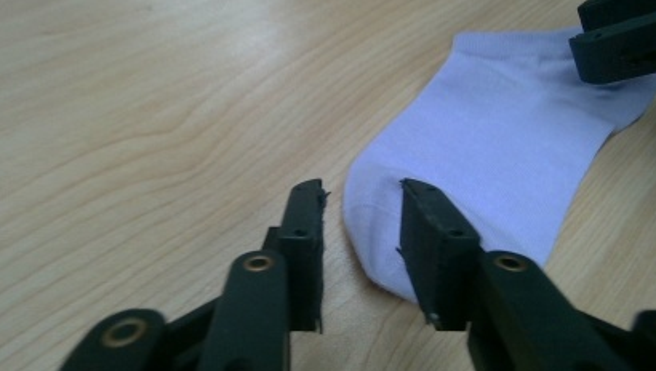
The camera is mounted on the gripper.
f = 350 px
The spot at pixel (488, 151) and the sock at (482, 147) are 0.003 m apart.
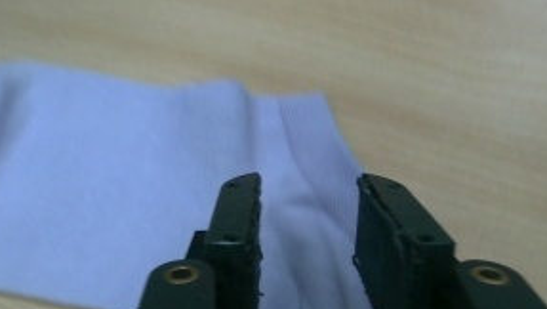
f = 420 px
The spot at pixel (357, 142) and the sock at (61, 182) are 0.099 m apart.
